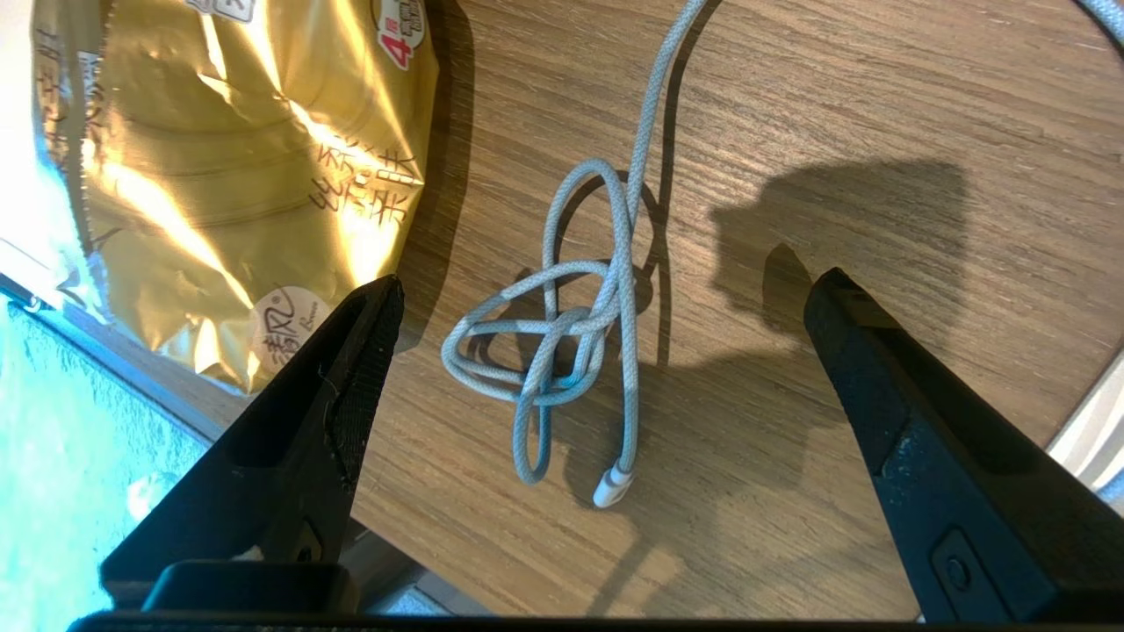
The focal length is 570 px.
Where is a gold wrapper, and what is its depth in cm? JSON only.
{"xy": [255, 146], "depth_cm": 15.8}
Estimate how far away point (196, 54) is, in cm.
15.1
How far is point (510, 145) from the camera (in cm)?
18.3
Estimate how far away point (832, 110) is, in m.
0.151
